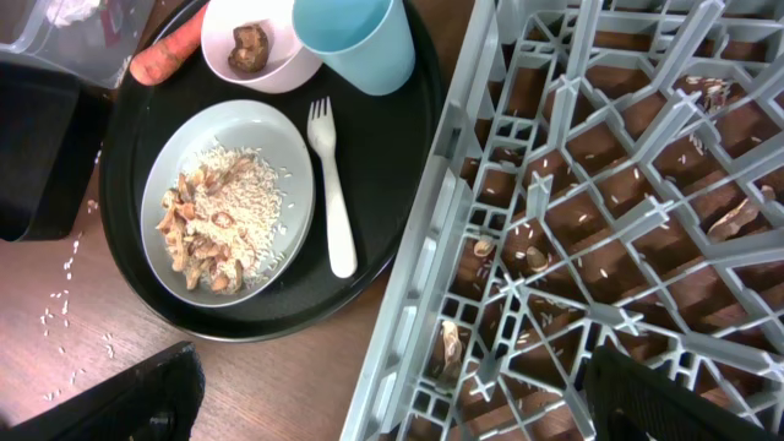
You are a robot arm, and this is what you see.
In the tool frame, where vertically is the small white bowl seen at x=292, y=66 compared with the gripper's line of pointing? (Unit: centimetres) Format: JSON Positive means down.
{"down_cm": -5.1}

Project the fingertip-to-carrot seen at x=159, y=60 vector onto the approach axis: how long is it? (Unit: centimetres) Format: JSON
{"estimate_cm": 36.2}

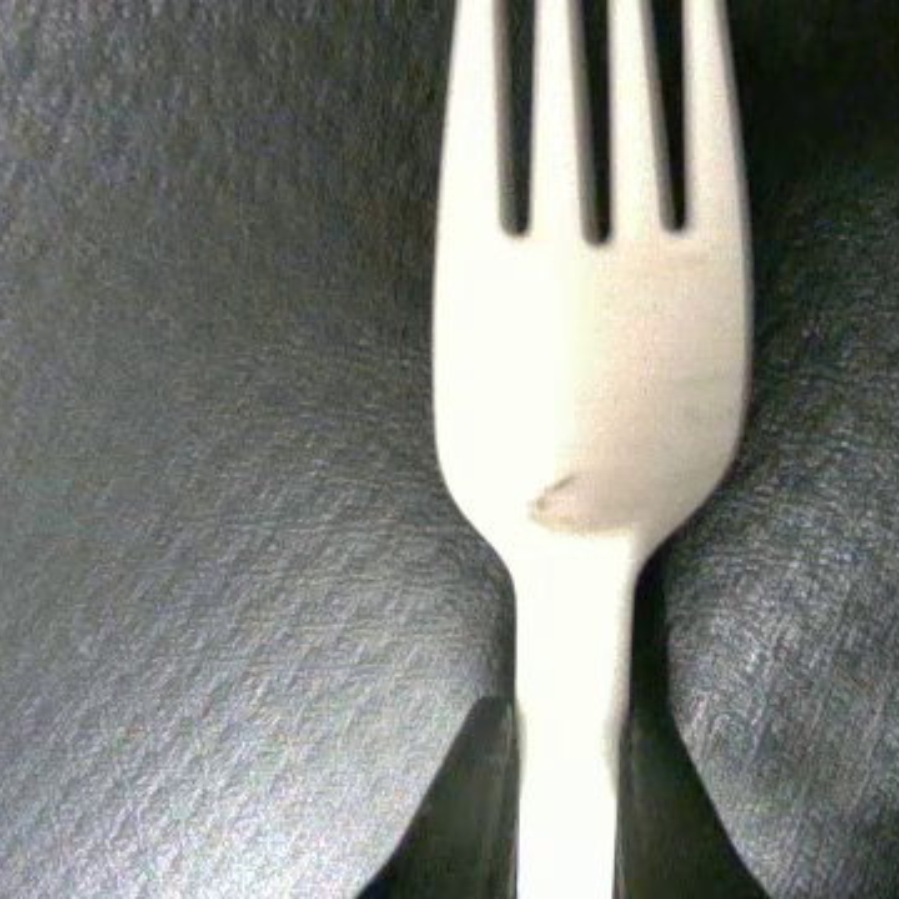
In the tool frame, where vertically is the white fork seen at x=590, y=333 compared with the gripper's line of pointing? (Unit: centimetres) Format: JSON Count down as positive.
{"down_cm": -5.1}

